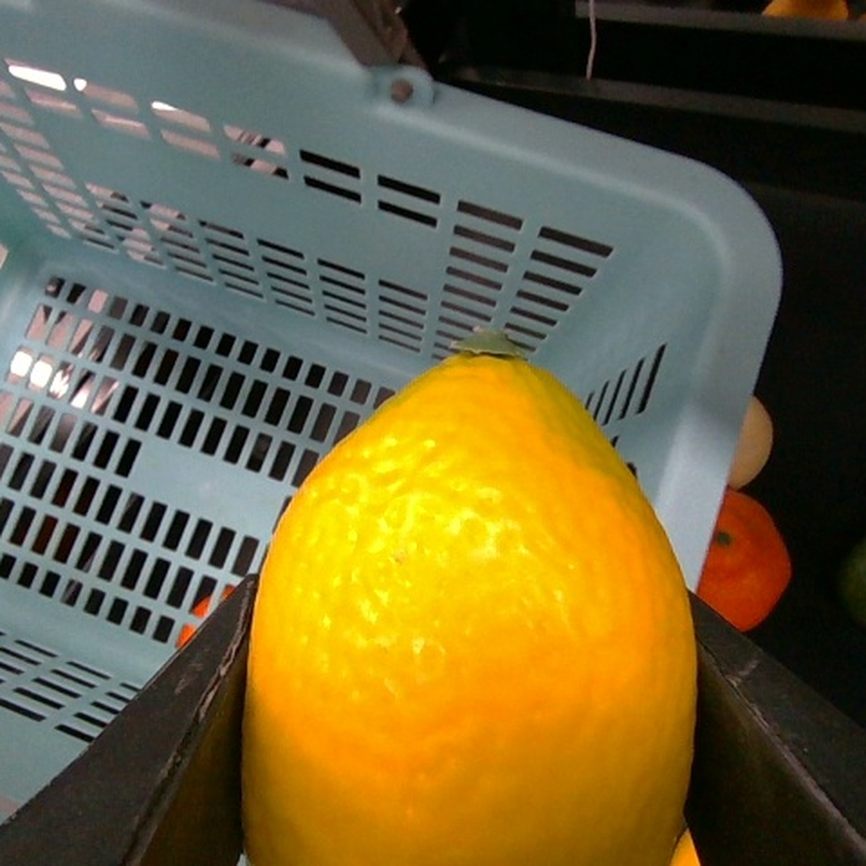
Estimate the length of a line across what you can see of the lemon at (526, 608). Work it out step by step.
True size ~ 4.7 cm
Endpoints: (257, 608), (688, 608)
Apparent size = 688 - 257 = 431 px
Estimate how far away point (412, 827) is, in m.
0.065
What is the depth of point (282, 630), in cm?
7.5
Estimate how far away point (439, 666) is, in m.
0.068
